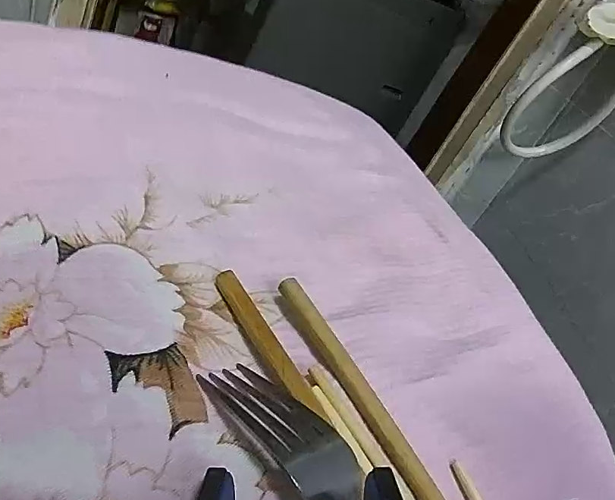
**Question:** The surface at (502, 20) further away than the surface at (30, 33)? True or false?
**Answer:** true

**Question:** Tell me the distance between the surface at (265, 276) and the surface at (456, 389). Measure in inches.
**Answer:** 4 in

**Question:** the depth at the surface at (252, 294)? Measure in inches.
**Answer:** 7 in

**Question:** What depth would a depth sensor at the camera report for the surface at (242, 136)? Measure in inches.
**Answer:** 11 in

